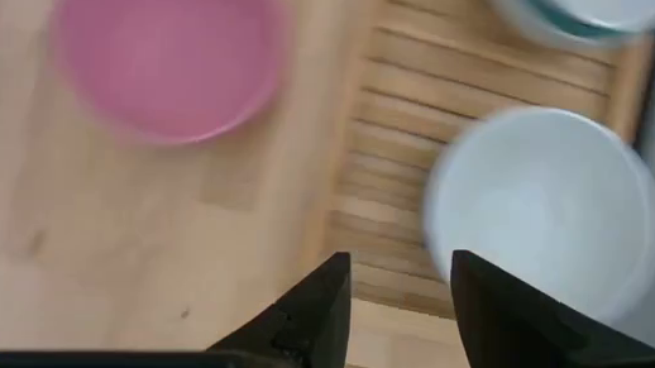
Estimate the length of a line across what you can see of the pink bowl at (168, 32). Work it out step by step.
Physical size ≈ 15.1 cm
Edges: (58, 55), (280, 55)
Size in the image = 280 − 58 = 222 px
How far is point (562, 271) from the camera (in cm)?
26.4
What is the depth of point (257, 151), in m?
0.35
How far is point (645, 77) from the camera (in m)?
0.38
